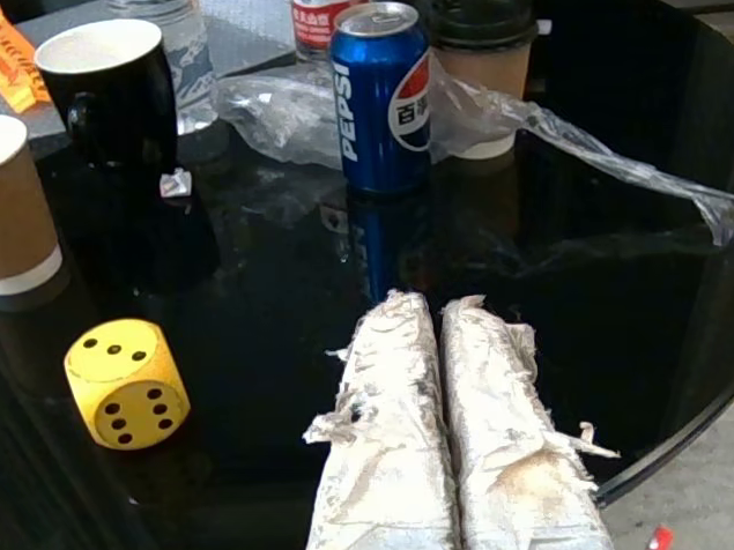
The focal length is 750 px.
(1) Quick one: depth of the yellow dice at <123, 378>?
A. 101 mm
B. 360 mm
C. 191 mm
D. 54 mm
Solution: B.
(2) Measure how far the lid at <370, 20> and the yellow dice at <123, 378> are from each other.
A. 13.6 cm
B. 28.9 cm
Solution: B.
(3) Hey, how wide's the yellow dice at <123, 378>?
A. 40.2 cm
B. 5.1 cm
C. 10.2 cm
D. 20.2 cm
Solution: B.
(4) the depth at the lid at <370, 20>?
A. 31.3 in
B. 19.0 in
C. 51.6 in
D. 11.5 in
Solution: B.
